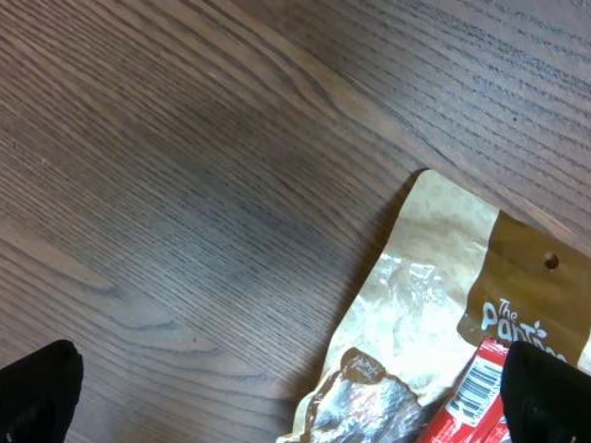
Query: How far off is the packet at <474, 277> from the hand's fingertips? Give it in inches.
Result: around 5.0 inches
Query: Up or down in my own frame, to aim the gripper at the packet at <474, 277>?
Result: down
